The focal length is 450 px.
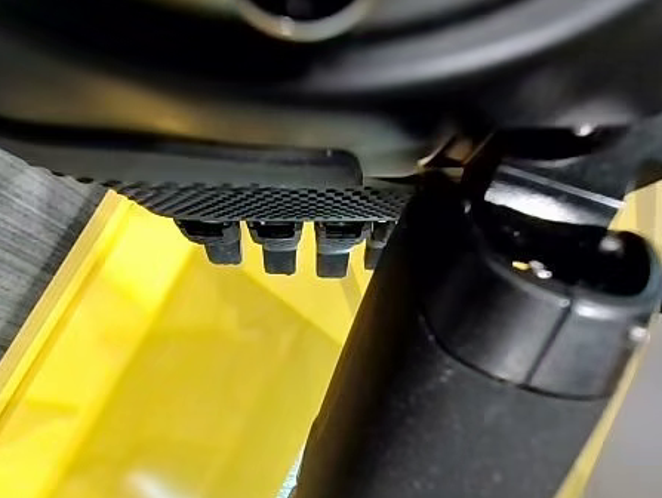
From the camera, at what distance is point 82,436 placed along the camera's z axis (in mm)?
468

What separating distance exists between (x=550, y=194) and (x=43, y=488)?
576mm

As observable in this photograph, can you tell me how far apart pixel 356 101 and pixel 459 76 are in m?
0.011

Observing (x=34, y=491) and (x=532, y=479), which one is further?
(x=34, y=491)

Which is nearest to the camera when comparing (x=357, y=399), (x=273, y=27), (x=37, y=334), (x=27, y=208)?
(x=273, y=27)

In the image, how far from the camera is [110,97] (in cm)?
5.4

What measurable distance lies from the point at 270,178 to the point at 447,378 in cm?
3.9

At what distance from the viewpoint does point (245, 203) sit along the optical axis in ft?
0.330

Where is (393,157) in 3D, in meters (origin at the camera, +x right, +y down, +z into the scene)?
(0.009, -0.012, 0.063)

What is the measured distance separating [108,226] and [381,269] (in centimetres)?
45.4

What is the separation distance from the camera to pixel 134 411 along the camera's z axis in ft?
1.657

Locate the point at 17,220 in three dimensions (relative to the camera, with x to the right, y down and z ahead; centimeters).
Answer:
(-39.6, -3.6, 56.2)

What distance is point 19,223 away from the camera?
1.851 feet

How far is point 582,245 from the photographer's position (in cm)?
6.5

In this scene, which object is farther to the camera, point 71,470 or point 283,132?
point 71,470

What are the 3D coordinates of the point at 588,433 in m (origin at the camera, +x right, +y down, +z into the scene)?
(0.038, 0.027, 0.065)

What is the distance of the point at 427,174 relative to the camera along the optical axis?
2.71 inches

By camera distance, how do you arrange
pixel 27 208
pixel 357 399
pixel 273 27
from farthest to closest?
pixel 27 208 → pixel 357 399 → pixel 273 27

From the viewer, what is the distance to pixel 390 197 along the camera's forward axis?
0.094 meters

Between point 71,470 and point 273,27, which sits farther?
point 71,470

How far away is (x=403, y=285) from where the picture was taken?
66 mm

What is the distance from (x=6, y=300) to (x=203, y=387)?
281 mm

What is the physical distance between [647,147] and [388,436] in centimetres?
5.3
